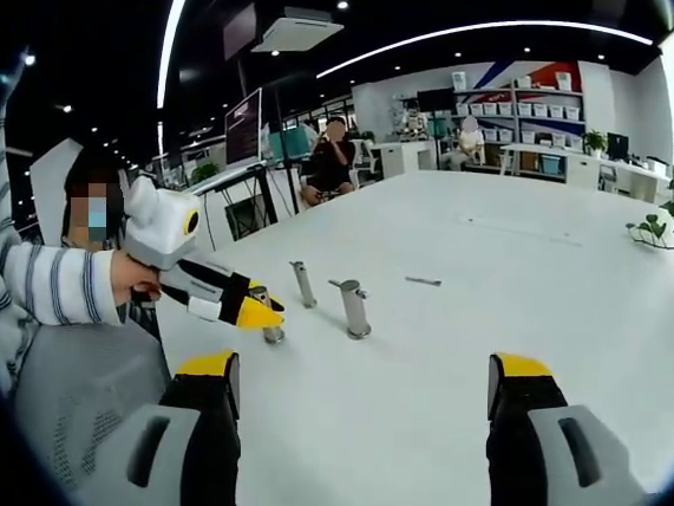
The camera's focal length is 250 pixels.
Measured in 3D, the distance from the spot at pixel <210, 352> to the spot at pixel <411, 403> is 24.0 centimetres.
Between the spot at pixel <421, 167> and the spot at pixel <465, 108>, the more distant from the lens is the spot at pixel <465, 108>.
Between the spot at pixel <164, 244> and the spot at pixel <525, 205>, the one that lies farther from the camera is the spot at pixel <525, 205>.
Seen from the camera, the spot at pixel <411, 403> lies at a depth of 17.4 centimetres.
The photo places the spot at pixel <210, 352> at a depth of 26.9 centimetres.
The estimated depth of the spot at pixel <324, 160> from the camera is 247.6 centimetres.
